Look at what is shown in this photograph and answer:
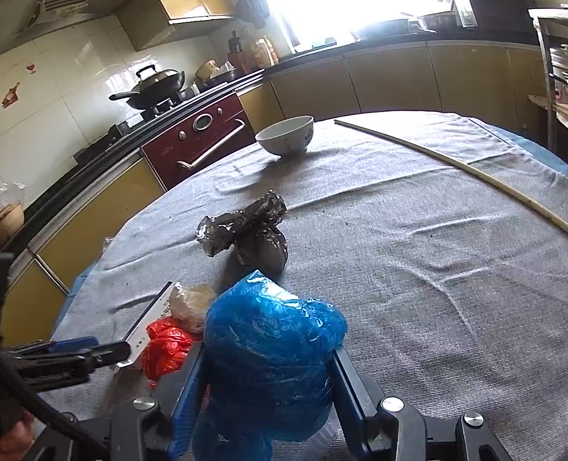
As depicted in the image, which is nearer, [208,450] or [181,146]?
[208,450]

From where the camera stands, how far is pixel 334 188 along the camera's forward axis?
382mm

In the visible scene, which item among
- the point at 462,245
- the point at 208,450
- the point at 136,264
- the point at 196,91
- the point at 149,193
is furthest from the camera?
the point at 196,91

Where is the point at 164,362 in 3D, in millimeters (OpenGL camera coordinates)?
(-88, -95, -180)

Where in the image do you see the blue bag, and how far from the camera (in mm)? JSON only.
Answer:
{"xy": [269, 364], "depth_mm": 95}

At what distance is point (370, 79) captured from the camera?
1245 millimetres

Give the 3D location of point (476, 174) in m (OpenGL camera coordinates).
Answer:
(0.242, 0.080, -0.298)

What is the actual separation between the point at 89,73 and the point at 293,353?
1.60 m

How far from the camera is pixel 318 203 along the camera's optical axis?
1.183 ft

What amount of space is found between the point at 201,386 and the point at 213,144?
101.6 cm

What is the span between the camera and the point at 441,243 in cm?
23.5

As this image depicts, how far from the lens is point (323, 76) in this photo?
1327 mm

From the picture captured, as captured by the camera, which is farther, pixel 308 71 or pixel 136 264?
pixel 308 71

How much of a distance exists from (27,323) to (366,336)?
672 millimetres

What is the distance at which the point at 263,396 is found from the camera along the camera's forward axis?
0.307 ft

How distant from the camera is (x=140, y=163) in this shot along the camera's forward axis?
739 mm

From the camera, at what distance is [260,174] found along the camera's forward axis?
517 millimetres

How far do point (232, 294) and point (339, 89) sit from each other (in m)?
1.47
